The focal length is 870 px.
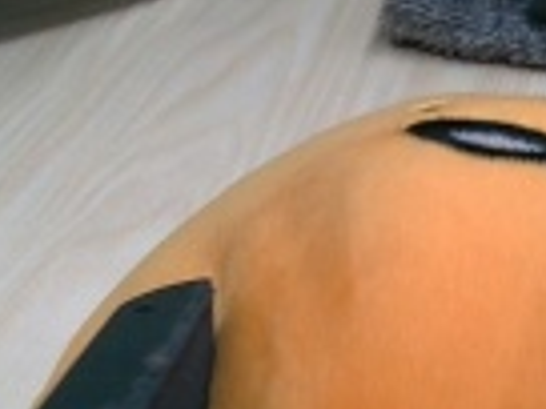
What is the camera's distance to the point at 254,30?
32.6cm

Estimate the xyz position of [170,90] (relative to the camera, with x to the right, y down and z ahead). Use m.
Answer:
(-0.033, -0.038, 0.305)

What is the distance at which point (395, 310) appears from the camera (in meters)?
0.089

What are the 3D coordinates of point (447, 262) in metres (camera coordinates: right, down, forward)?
(0.019, 0.006, 0.092)

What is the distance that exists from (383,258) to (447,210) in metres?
0.011

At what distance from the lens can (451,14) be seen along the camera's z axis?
0.982 ft

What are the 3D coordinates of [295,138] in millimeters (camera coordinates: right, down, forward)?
(8, -21, 281)

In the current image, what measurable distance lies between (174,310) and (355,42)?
0.236 meters

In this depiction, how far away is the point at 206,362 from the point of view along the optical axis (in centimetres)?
9.5

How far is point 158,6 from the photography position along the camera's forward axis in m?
0.342

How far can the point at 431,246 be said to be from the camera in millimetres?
93

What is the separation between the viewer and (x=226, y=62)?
0.314m

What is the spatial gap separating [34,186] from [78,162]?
0.015 metres

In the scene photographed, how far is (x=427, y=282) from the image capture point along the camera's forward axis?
0.090 meters

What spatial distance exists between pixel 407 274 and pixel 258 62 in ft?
0.750

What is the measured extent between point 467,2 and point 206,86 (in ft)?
0.308

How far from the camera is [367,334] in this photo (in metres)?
0.088
